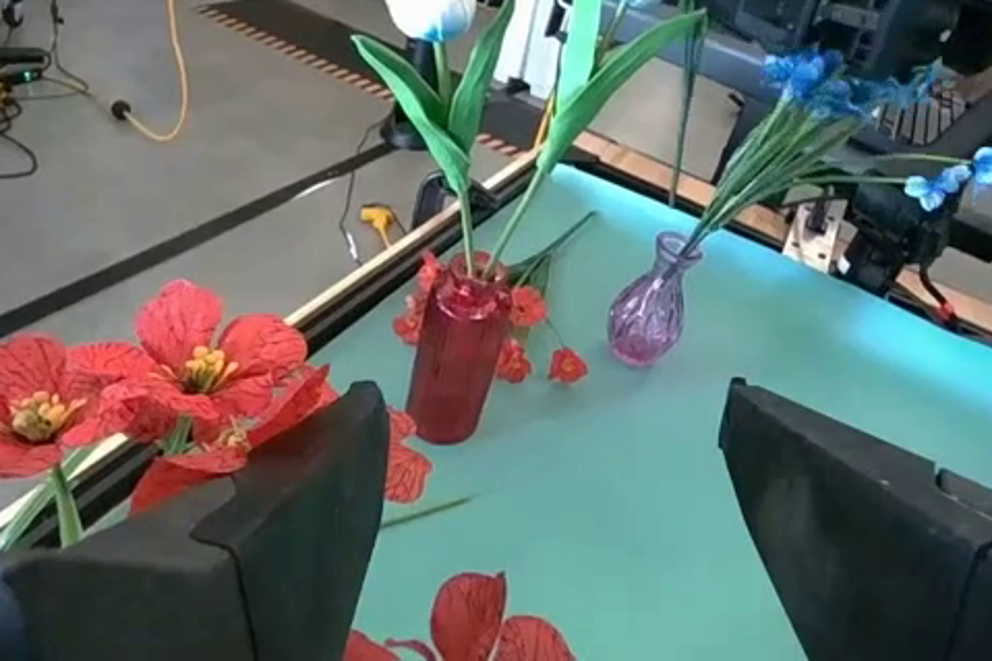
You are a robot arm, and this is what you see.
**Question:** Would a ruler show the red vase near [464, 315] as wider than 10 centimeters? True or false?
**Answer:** False

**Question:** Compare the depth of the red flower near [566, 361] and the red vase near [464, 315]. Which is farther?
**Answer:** red flower

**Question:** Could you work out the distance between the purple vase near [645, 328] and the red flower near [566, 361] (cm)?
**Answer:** 7.3

